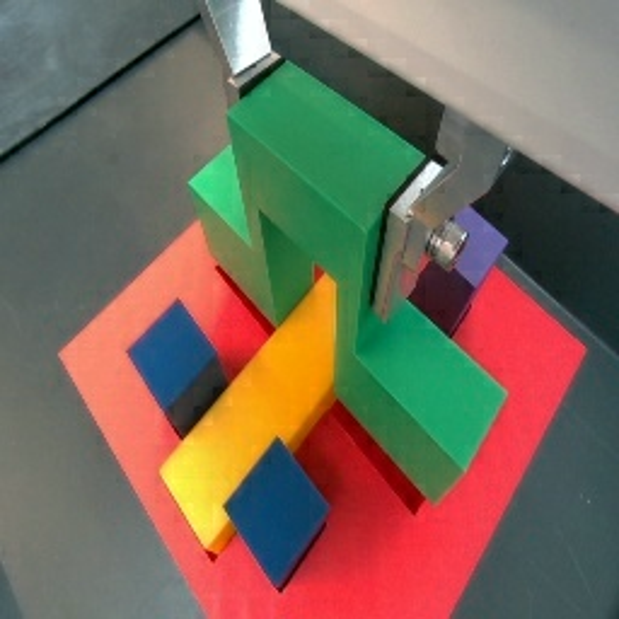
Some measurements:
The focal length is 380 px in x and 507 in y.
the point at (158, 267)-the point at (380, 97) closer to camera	The point at (158, 267)
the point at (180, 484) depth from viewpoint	173 mm
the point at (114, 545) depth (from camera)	240 mm
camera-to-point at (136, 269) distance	312 mm
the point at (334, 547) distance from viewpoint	190 mm
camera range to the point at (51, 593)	231 mm
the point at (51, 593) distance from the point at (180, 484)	134 mm
